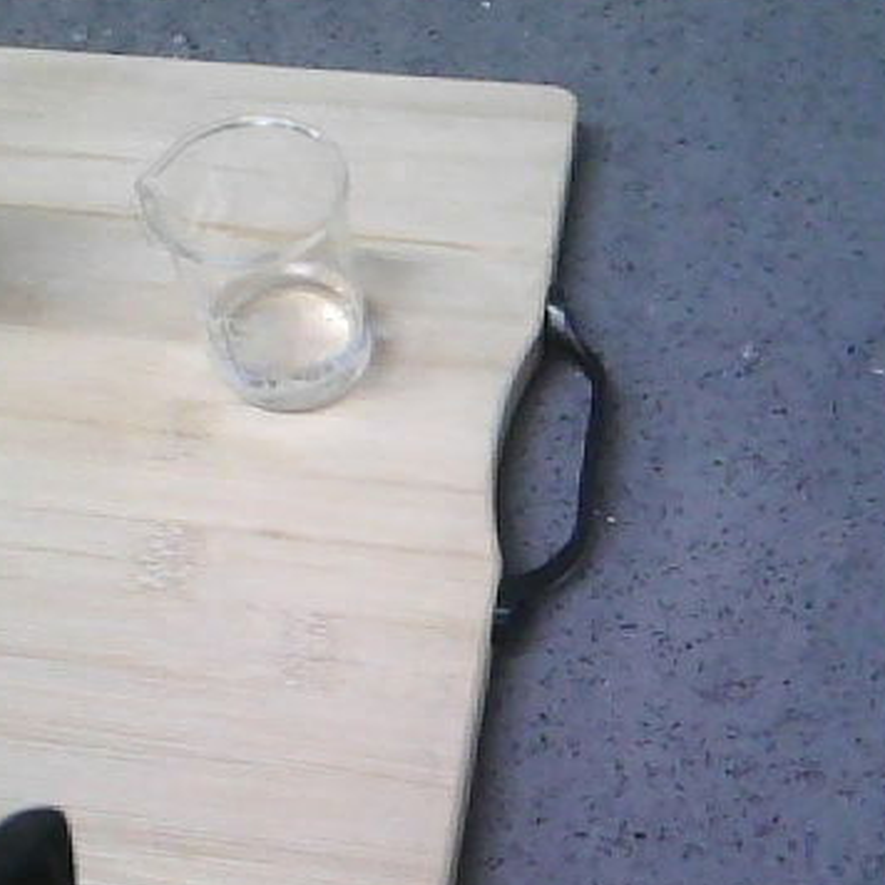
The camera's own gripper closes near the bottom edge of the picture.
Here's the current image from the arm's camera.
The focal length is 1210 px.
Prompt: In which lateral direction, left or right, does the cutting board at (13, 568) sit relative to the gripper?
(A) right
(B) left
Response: B

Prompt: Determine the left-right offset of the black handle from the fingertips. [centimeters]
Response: 0.9 centimetres right

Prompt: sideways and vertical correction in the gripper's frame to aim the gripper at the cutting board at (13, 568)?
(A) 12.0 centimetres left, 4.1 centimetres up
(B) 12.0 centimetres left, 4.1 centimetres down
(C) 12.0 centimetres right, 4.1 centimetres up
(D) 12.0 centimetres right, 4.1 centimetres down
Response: B

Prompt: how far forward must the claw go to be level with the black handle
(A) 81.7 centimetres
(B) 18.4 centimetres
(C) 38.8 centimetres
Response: B

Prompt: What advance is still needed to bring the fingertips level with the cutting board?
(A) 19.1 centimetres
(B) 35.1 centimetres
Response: A

